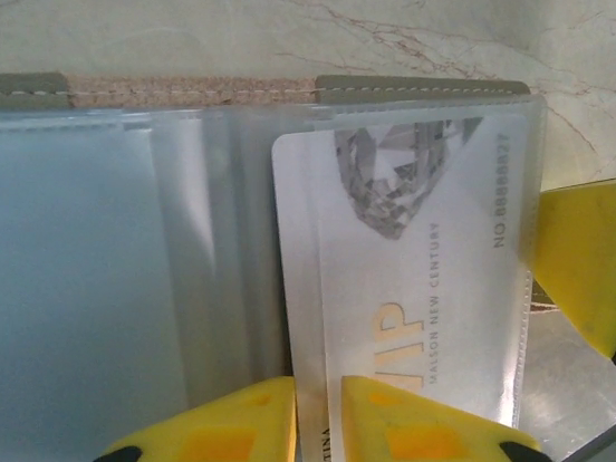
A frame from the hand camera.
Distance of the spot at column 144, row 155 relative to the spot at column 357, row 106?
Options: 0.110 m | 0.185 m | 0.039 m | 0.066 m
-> 0.039 m
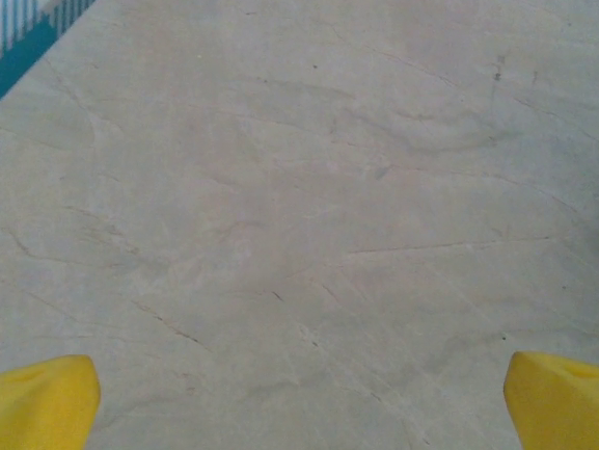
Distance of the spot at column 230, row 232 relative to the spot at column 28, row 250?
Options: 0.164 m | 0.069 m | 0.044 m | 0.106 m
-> 0.106 m
